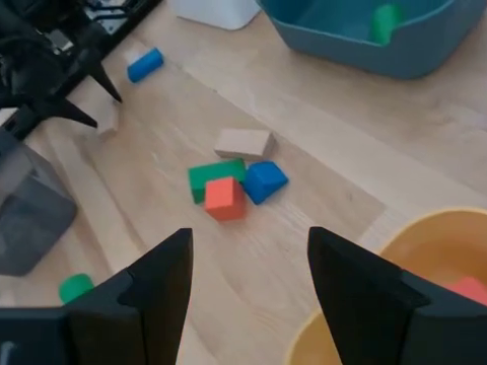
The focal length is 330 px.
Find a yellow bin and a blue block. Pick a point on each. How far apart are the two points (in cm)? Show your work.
Yellow bin: pixel (463, 242), depth ~ 18.6 cm
Blue block: pixel (267, 178), depth ~ 30.7 cm
Gap in the image plane ~ 10.1 cm
Depth gap = 30.7 - 18.6 = 12.1 cm
Distance = sqrt(gap in the image plane**2 + depth gap**2) = sqrt(10.1**2 + 12.1**2) = 15.8 cm
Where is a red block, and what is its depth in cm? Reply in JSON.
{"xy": [470, 288], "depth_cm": 17.1}
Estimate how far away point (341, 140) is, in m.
0.307
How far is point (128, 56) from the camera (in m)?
0.572
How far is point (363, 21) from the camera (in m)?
0.359
